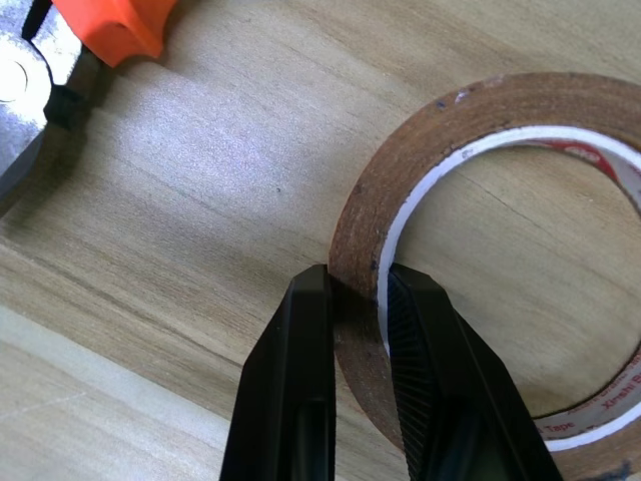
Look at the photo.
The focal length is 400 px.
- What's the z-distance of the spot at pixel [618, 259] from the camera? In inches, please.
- I'd say 4.2 in.
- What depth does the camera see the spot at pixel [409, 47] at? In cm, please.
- Close to 9.9 cm.
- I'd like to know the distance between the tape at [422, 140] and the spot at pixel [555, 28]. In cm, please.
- About 4.6 cm.
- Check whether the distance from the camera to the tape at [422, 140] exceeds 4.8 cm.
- Yes.
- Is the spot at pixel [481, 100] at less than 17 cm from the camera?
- Yes.
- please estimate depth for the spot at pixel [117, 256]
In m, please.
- Roughly 0.105 m from the viewpoint.
